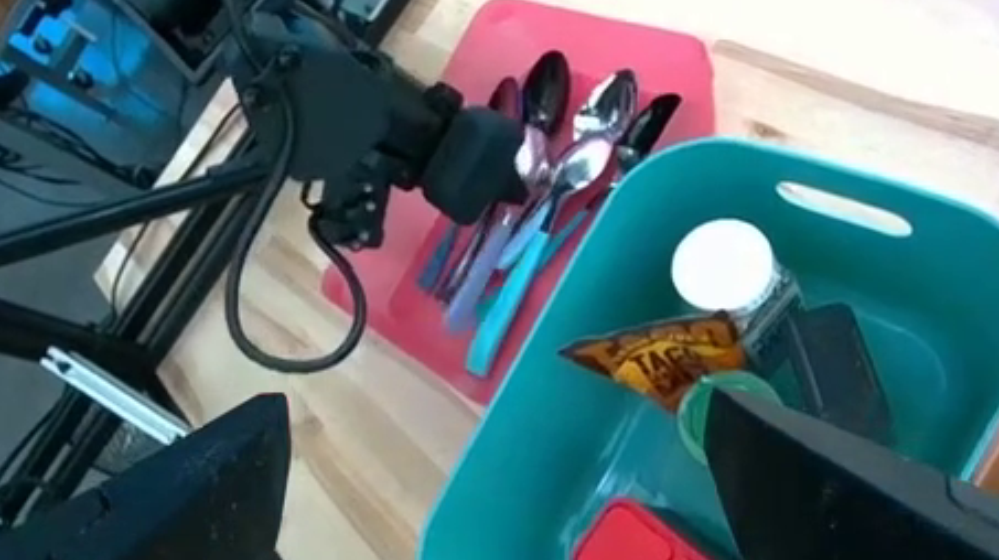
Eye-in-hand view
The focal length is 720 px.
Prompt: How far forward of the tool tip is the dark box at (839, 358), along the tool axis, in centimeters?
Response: 19.3 centimeters

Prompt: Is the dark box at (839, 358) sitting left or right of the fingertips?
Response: Right

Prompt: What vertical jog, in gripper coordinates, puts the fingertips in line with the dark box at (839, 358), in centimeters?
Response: 7.5 centimeters down

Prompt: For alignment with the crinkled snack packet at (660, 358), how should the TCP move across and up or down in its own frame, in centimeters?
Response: 9.5 centimeters right, 9.3 centimeters down

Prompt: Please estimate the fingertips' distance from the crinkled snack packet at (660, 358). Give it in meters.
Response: 0.267 meters

